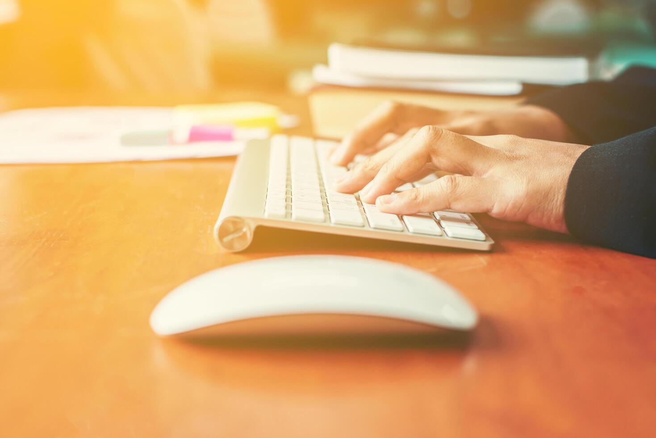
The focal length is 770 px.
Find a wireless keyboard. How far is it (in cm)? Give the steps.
Position in the image: (318, 208)
Endpoints: (229, 184), (493, 241)
Apparent size = sqrt((493 - 229)^2 + (241 - 184)^2) = 270 px
Physical size: about 12.2 cm
Depth = focal length * physical size / apparent size = 770 * 12.2 / 270 = 34.8 cm
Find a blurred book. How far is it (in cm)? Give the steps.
Position in the image: (456, 65)
Endpoints: (328, 61), (590, 71)
Apparent size = sqrt((590 - 328)^2 + (71 - 61)^2) = 262 px
Physical size: about 19.2 cm
Depth = focal length * physical size / apparent size = 770 * 19.2 / 262 = 56.4 cm
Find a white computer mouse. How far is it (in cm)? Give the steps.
Position in the image: (310, 300)
Endpoints: (153, 310), (462, 297)
Apparent size = sqrt((462 - 153)^2 + (310 - 297)^2) = 309 px
Physical size: about 11.4 cm
Depth = focal length * physical size / apparent size = 770 * 11.4 / 309 = 28.4 cm
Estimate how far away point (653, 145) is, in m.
0.340
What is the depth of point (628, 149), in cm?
34.5
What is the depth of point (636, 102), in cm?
44.8
